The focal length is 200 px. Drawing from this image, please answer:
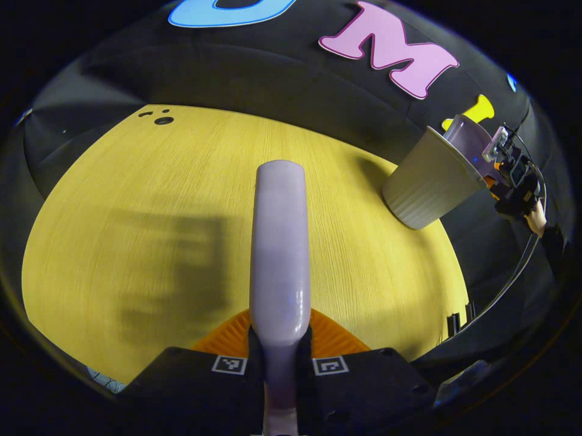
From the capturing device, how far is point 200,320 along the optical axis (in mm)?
179

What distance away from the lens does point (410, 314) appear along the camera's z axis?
283mm

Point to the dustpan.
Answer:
(469,139)

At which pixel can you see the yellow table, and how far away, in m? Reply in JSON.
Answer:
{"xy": [133, 200], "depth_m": 0.236}

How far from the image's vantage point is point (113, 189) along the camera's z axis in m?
0.229

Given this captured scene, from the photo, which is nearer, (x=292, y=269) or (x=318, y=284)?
(x=292, y=269)

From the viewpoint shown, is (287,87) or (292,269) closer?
(292,269)

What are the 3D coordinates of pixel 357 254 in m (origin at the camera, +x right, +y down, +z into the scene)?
(0.120, 0.074, 0.329)

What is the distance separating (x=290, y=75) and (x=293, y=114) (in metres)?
0.152

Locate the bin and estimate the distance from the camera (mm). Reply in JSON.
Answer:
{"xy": [427, 184], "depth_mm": 360}

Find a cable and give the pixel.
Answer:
(521, 266)

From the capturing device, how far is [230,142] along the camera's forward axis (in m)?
0.405

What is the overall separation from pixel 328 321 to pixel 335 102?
613 mm

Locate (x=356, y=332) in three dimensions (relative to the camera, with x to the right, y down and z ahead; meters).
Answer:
(0.102, 0.194, 0.233)

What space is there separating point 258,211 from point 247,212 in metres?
0.180

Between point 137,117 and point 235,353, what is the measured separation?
0.692 meters

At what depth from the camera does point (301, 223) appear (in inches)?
4.83

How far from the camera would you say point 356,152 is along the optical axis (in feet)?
2.017

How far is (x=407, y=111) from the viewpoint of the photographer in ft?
1.498

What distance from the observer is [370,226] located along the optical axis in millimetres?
391

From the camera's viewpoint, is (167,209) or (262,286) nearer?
(262,286)
